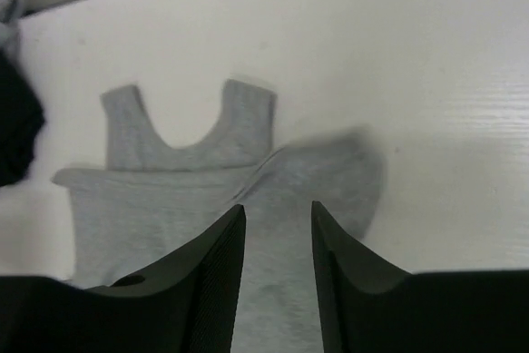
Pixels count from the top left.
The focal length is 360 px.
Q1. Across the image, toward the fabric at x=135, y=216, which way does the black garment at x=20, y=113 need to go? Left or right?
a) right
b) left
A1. a

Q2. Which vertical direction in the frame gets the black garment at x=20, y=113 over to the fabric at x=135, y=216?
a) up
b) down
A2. b

